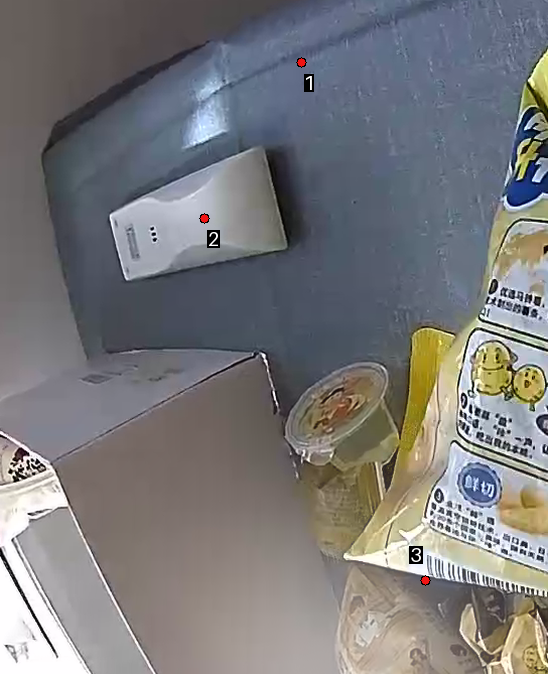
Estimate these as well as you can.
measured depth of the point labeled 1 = 23.5 centimetres.
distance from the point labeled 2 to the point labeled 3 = 19.0 centimetres.
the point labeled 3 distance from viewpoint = 26.3 centimetres.
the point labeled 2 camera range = 26.6 centimetres.
